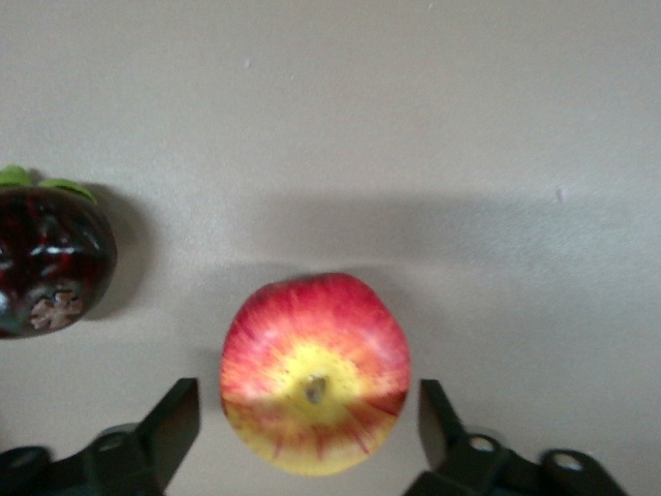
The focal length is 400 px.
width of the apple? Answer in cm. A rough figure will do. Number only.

7

